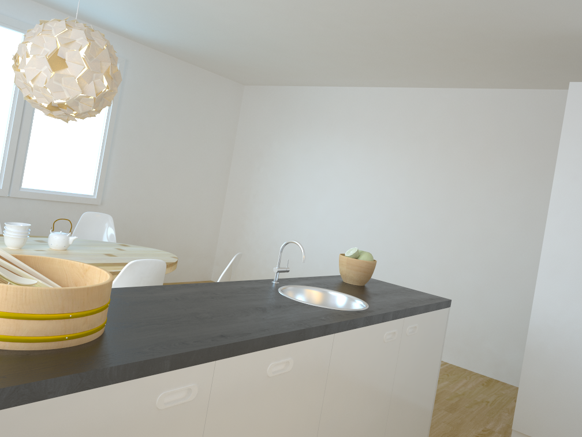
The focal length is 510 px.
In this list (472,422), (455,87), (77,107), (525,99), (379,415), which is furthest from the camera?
(455,87)

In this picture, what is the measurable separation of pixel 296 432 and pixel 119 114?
14.9 ft

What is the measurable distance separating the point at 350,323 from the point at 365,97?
4.25 meters

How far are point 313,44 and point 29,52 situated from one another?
236cm

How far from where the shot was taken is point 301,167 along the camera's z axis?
6240 mm

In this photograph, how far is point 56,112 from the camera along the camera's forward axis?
10.2 feet

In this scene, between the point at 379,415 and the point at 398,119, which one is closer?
the point at 379,415

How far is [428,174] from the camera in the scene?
527 cm

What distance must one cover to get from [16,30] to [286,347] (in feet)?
14.1

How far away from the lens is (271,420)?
1.64 m

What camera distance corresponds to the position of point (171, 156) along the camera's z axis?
6.13 metres

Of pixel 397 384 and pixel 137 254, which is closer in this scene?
pixel 397 384

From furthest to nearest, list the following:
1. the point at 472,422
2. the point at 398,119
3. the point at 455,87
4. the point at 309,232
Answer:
the point at 309,232 → the point at 398,119 → the point at 455,87 → the point at 472,422

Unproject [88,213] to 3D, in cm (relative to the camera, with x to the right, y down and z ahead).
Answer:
(-182, -5, 461)

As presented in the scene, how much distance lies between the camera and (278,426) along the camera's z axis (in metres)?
1.67

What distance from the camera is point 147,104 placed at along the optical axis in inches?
226

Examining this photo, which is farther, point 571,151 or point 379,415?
point 571,151

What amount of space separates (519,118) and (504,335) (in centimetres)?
202

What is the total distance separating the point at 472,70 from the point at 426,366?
2.86 metres

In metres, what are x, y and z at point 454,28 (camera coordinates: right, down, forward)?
(1.15, -1.33, 3.51)

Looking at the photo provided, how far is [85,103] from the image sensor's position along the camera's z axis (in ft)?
10.2

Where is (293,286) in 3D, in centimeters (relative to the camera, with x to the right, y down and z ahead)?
(1, 32, 240)

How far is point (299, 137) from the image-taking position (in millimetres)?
6290
